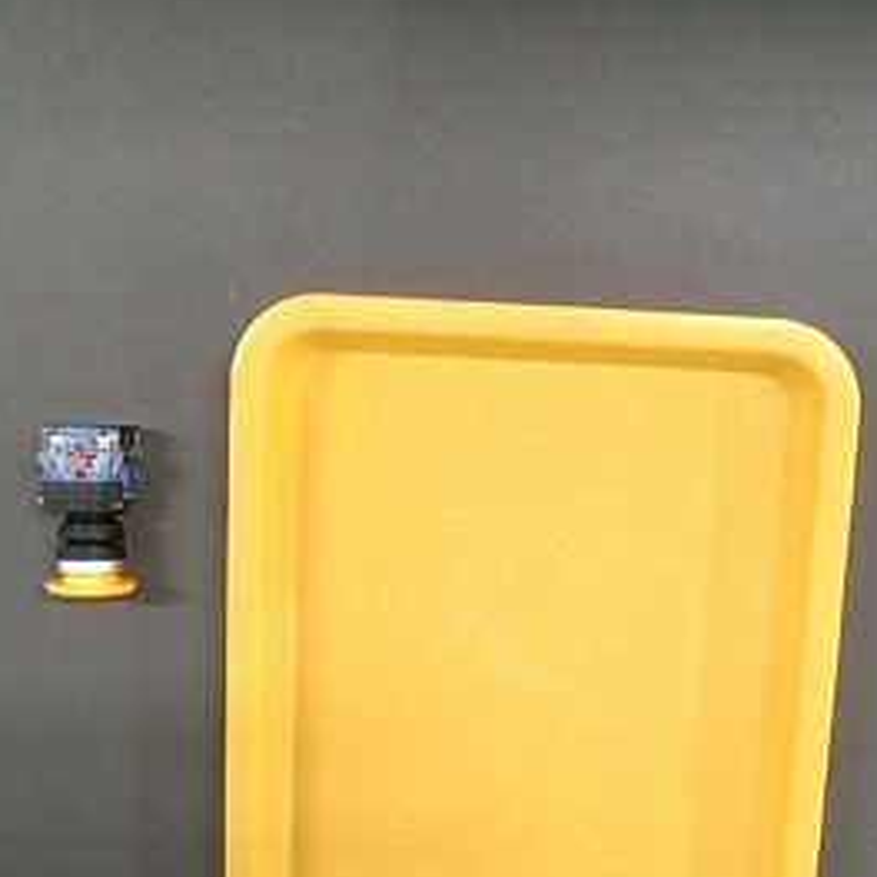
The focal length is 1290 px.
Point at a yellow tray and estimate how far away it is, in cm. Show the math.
Pixel: (529, 659)
Endpoints: (225, 660), (836, 691)
Size in pixels = sqrt((836 - 225)**2 + (691 - 660)**2) = 612 px
Real size ~ 26.9 cm
Distance = focal length * real size / size in pixels = 1290 * 26.9 / 612 = 56.7 cm
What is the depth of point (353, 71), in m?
0.55
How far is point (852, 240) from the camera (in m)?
0.56
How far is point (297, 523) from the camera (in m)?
0.58
